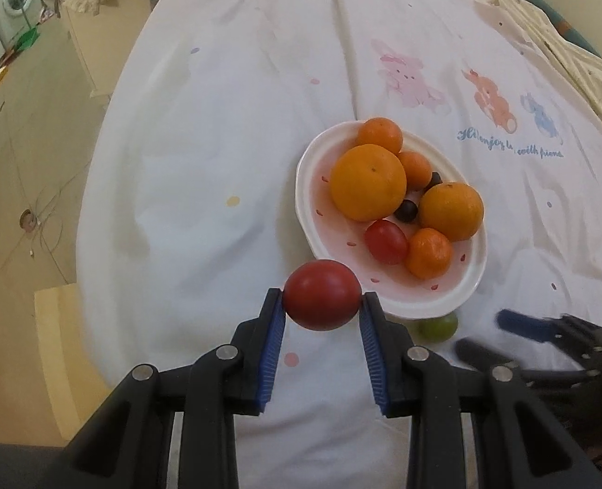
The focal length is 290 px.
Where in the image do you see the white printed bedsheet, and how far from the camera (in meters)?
(227, 138), 0.229 meters

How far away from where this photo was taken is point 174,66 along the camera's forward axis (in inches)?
9.15

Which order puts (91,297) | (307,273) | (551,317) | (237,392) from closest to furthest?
(237,392), (307,273), (91,297), (551,317)

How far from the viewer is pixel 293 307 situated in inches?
4.39

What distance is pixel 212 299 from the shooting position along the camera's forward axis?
18.6 centimetres

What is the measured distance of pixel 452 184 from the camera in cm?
22.8

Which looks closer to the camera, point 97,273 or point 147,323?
point 147,323

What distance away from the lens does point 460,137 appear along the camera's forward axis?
1.008 ft

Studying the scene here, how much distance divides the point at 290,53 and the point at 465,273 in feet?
1.041

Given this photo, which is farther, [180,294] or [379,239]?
[379,239]

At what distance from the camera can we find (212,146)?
0.727ft

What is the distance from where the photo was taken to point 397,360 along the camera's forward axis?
0.077m

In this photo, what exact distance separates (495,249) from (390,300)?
0.518 feet

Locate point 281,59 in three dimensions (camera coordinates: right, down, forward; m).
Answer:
(-0.027, -0.217, 0.287)

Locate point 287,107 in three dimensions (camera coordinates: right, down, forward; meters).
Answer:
(-0.015, -0.135, 0.260)

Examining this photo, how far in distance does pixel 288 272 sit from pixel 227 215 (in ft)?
0.203

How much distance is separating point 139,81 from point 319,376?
0.329m

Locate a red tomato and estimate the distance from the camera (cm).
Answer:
[322,294], 10.8 cm

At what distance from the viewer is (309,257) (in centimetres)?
21.7
